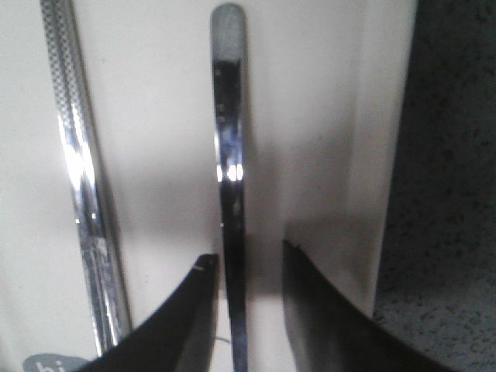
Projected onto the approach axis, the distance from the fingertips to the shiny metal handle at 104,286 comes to 1.7 centimeters.
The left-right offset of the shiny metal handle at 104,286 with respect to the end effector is 5.4 centimeters to the left.
